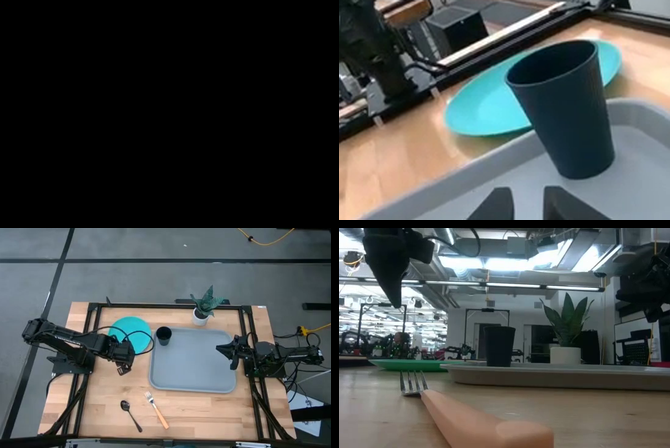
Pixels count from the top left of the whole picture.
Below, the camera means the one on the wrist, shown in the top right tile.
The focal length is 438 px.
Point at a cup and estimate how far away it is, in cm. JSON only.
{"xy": [564, 107], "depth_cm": 34.7}
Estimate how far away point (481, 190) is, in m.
0.44
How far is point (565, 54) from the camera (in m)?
0.39
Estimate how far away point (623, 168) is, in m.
0.38
